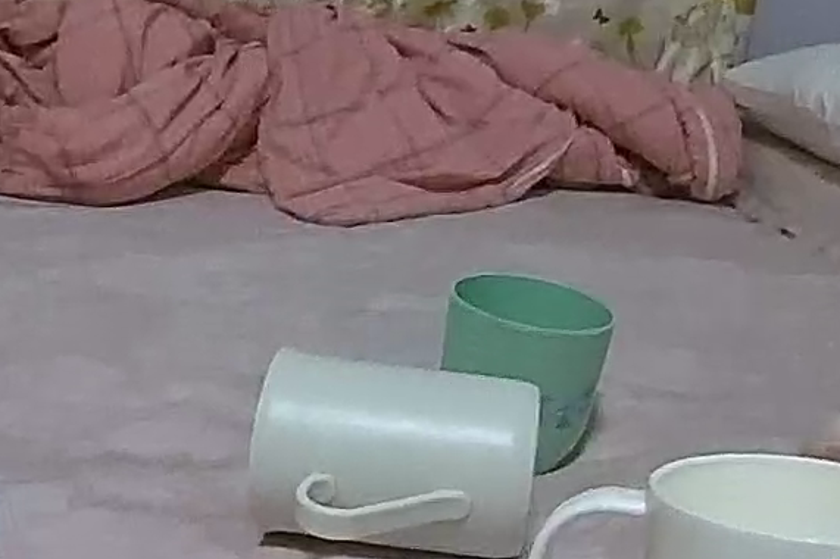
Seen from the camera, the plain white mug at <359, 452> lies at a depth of 34.7 cm.
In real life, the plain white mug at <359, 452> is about 11.1 cm long.
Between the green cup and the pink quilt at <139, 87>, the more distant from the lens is the pink quilt.
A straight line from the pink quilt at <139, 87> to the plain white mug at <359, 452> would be 86.4 cm long.
